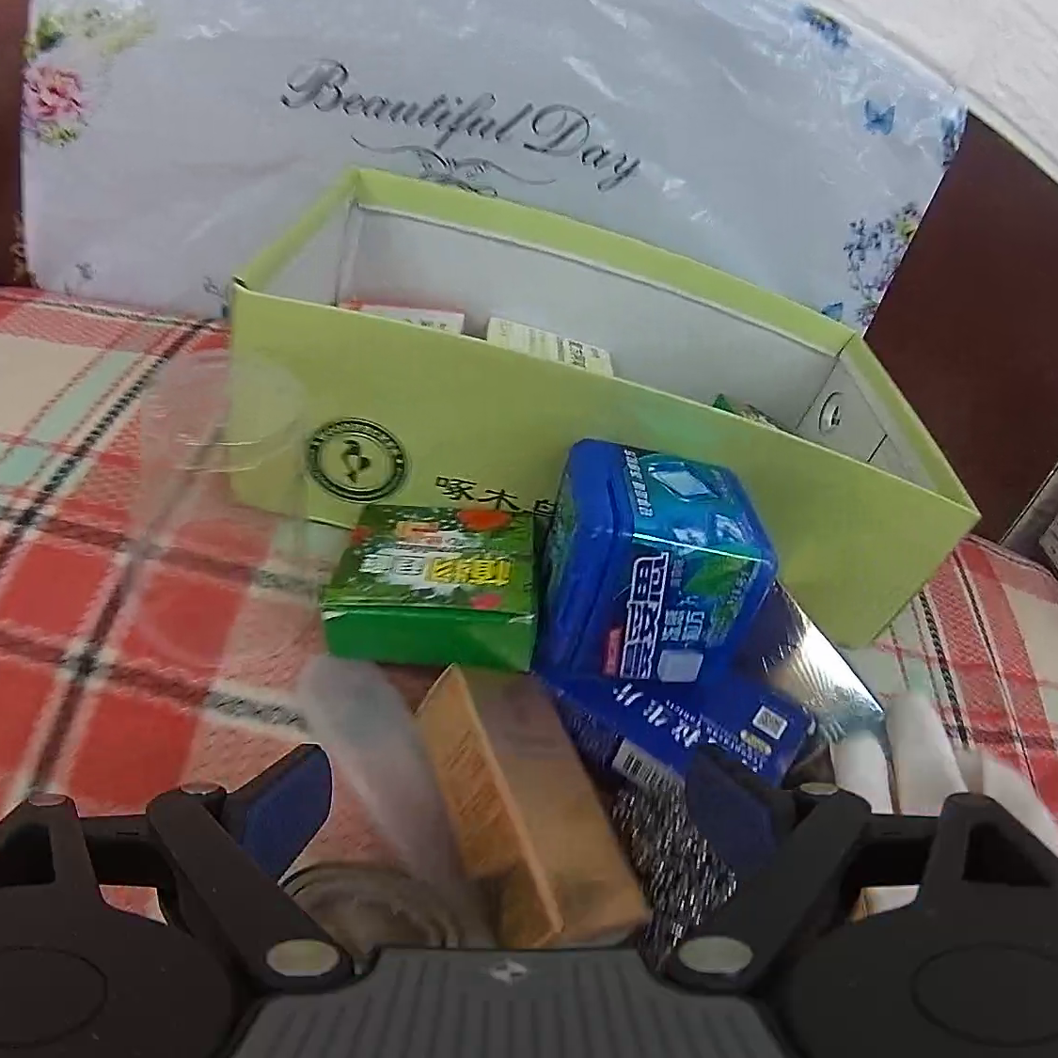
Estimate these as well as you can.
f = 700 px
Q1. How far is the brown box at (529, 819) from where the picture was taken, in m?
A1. 0.157 meters

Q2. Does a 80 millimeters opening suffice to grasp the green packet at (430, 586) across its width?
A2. Yes

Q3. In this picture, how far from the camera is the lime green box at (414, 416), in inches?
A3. 8.3 inches

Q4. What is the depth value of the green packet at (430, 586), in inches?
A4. 7.9 inches

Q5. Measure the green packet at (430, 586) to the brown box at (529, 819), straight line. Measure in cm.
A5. 7.6 centimeters

